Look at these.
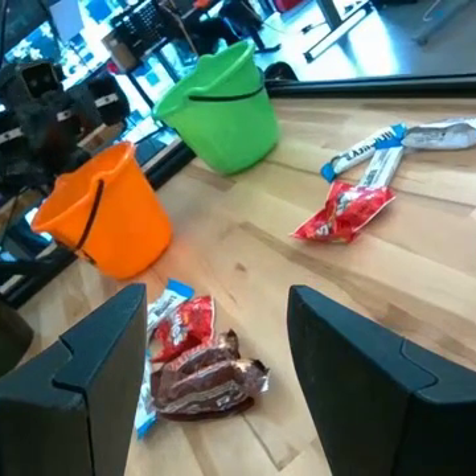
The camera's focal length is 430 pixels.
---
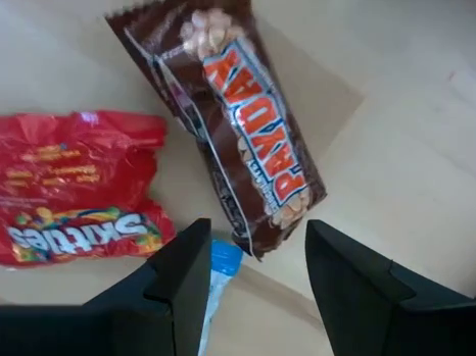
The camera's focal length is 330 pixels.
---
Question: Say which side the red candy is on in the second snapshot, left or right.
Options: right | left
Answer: left

